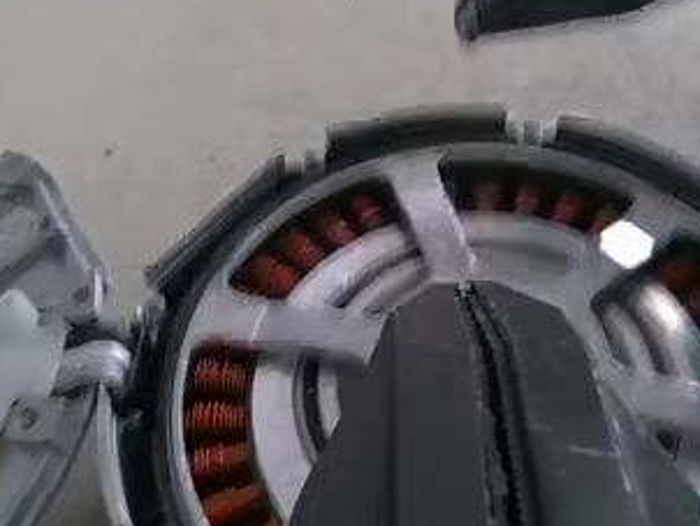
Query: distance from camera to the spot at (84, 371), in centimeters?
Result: Its depth is about 11cm.
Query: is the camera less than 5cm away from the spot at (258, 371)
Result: No
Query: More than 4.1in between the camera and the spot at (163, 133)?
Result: Yes
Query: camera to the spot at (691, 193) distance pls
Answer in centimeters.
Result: About 13cm from the camera.
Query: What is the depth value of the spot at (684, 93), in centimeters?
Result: About 18cm from the camera.
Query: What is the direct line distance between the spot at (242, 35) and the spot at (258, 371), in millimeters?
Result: That's roughly 102mm.
